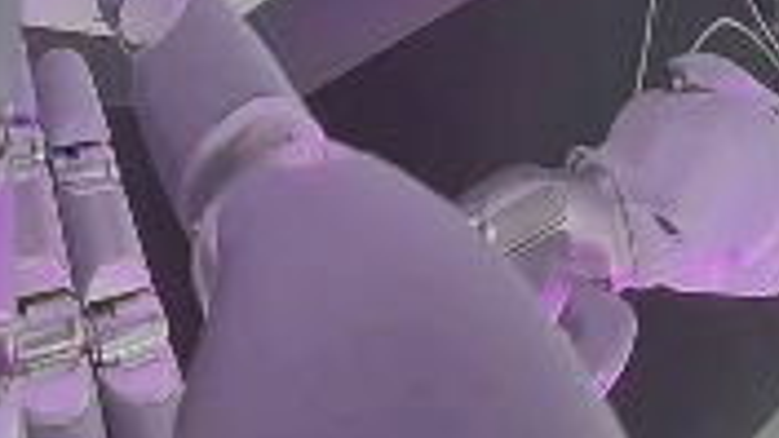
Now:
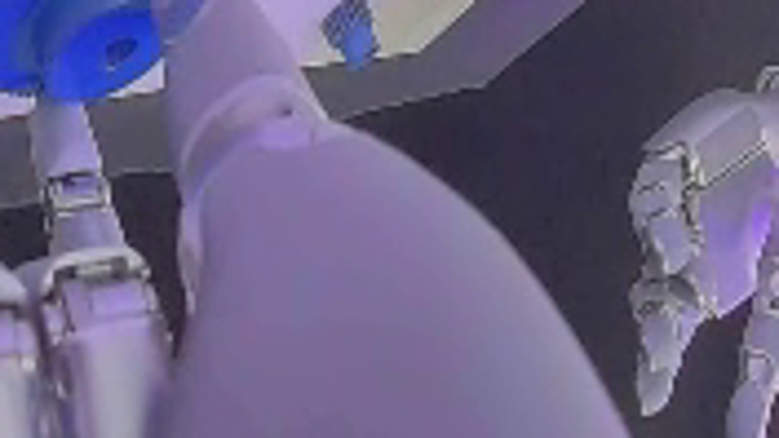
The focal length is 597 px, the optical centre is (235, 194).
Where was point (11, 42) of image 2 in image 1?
out of view
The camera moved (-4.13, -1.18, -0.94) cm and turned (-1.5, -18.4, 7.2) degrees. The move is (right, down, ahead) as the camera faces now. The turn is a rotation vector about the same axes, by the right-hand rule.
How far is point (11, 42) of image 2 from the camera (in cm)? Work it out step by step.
Same point in image 1: out of view, so can't triangulate
Depth by eye ≈ 12.0 cm
